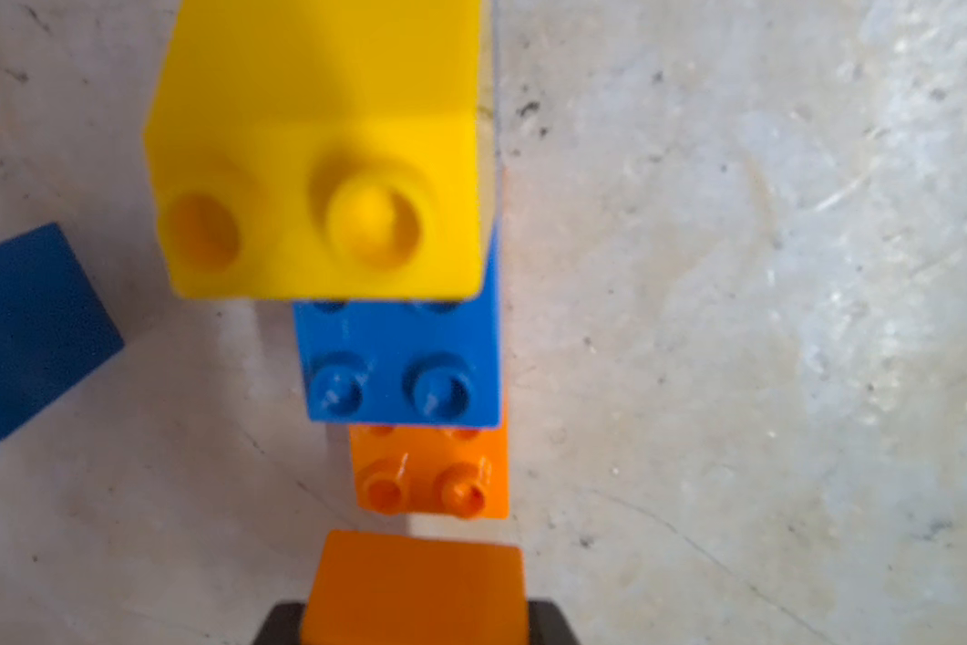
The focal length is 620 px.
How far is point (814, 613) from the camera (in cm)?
13.9
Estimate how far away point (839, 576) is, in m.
0.135
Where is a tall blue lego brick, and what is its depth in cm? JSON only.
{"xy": [396, 359], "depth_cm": 9.1}
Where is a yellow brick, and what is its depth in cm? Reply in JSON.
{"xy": [318, 131], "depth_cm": 5.2}
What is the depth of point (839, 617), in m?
0.138
